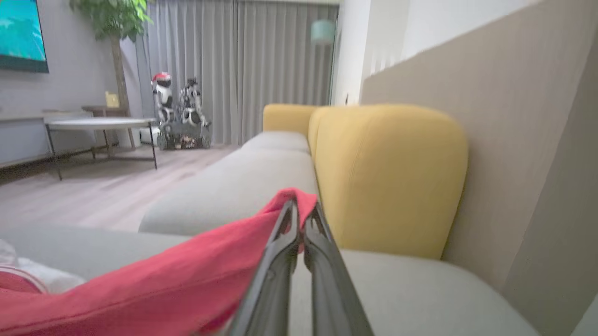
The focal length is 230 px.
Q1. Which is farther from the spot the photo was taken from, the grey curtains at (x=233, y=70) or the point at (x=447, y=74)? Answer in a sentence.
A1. Of the two, the grey curtains at (x=233, y=70) and the point at (x=447, y=74), the farther is the grey curtains at (x=233, y=70).

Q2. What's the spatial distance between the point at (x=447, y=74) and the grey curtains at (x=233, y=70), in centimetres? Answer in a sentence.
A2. Between the point at (x=447, y=74) and the grey curtains at (x=233, y=70), the distance is 345.1 centimeters.

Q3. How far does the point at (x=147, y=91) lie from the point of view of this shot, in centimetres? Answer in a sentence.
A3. In this image, the depth of the point at (x=147, y=91) is roughly 350.5 centimeters.

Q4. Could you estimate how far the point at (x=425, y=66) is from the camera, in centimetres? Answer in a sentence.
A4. The point at (x=425, y=66) lies at roughly 82.2 centimeters from the camera.

